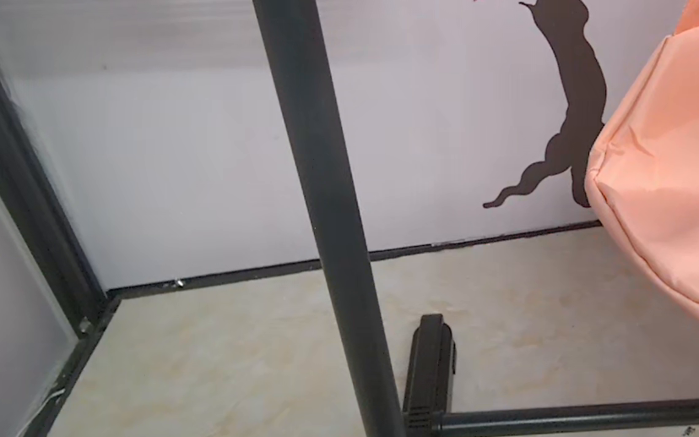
Q: Does the point at <248, 427> or the point at <112, 385> sit farther from the camera?
A: The point at <112, 385>.
Q: Is the distance from the camera to the point at <53, 81> smaller than the distance from the camera to the point at <571, 403>? Reply YES or NO.
A: NO.
Q: Which is closer: the point at <613, 368>, the point at <13, 227>?
A: The point at <613, 368>.
